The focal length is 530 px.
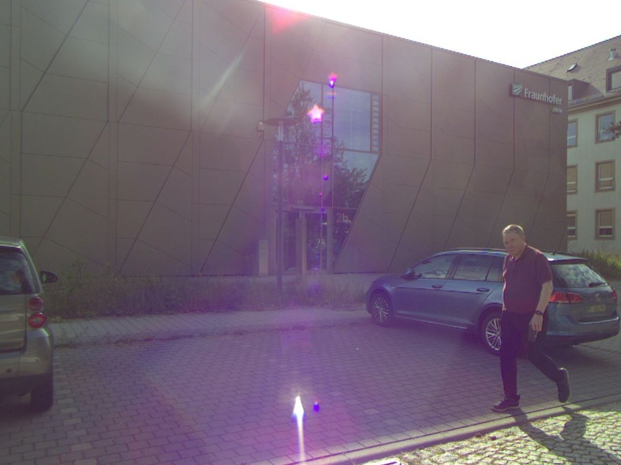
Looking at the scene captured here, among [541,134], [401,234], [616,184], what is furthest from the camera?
[616,184]

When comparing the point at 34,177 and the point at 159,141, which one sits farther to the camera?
the point at 159,141

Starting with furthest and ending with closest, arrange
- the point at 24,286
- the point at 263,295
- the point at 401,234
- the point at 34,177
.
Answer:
the point at 401,234, the point at 34,177, the point at 263,295, the point at 24,286

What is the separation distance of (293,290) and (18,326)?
8.44 m

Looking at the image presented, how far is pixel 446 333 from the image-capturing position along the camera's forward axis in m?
9.02

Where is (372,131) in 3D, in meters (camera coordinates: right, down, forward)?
(2.62, -4.12, 22.51)

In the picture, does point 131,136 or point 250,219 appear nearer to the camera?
point 131,136

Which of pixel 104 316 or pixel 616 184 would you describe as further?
pixel 616 184

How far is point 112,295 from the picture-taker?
10445 millimetres

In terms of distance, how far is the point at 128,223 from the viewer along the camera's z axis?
17.6 m

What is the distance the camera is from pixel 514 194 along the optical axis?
26.8m

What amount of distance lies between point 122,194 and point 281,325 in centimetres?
1044

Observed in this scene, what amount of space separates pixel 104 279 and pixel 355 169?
3818 centimetres

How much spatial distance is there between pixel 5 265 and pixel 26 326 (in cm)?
55

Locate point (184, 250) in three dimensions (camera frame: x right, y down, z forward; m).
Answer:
(-4.35, 0.61, 18.49)

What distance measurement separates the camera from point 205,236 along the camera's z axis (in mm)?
18915

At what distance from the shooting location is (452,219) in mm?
24661

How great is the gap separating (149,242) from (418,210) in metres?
11.9

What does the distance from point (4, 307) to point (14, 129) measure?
44.1 ft

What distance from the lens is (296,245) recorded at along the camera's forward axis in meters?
17.0

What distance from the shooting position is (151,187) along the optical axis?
1800 centimetres

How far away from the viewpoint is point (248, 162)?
64.6 feet

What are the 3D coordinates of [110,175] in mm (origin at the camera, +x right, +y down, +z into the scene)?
(-6468, -1766, 17373)
